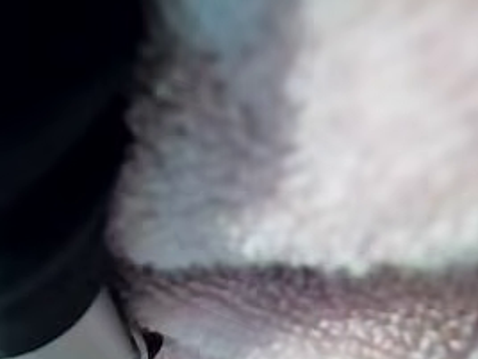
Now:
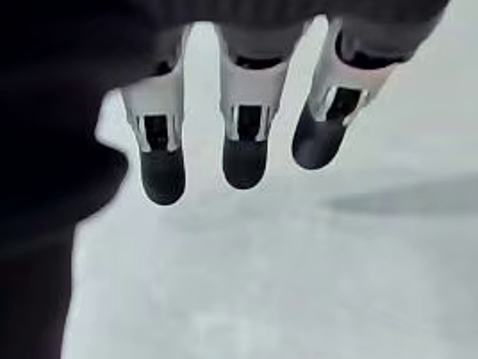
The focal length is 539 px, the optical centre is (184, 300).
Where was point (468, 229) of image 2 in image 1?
out of view
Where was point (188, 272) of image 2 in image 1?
out of view
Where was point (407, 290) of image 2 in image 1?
out of view
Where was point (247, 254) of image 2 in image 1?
out of view
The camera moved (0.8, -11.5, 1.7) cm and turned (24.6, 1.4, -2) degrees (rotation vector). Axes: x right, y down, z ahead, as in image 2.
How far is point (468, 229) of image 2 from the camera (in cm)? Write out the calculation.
Same point in image 1: out of view, so can't triangulate
Depth ≈ 29.0 cm
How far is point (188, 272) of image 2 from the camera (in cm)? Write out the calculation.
Same point in image 1: out of view, so can't triangulate
Depth ≈ 29.6 cm
